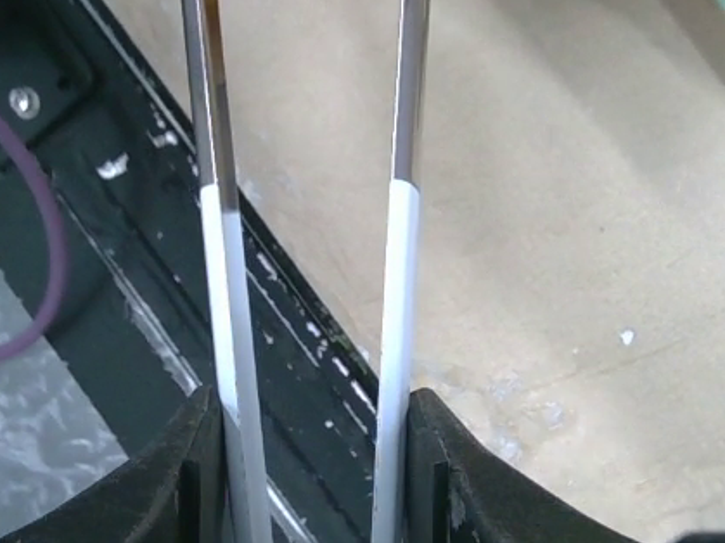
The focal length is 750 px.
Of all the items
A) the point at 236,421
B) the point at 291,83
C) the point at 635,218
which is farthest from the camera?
the point at 291,83

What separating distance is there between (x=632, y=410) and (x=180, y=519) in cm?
26.9

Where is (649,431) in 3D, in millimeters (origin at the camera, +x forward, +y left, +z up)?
(317, -121, -68)

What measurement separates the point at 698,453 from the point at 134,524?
0.961ft

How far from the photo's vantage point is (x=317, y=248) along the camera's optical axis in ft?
1.104

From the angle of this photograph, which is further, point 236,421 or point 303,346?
point 303,346

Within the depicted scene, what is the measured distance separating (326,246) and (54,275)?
0.403ft

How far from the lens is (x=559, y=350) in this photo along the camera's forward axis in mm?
322

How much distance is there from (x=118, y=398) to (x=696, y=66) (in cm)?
28.8

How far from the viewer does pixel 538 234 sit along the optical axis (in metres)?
0.323

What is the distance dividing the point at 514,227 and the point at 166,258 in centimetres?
15.6

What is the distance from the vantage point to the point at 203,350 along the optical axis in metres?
0.339

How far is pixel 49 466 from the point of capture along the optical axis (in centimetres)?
34.8

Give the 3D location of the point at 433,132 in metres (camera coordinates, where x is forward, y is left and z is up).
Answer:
(0.329, -0.030, 0.059)

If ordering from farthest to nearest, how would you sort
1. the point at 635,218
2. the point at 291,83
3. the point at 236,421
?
1. the point at 291,83
2. the point at 635,218
3. the point at 236,421

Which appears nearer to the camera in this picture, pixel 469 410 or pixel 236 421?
pixel 236 421

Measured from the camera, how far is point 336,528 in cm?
33.2

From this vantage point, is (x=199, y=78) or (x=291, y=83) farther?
(x=291, y=83)

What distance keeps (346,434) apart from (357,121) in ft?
0.455

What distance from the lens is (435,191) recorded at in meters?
0.329

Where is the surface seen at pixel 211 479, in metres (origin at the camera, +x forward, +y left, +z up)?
(0.112, 0.023, -0.032)

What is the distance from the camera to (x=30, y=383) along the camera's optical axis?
34.9 cm

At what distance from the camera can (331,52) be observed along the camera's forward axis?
0.334 m
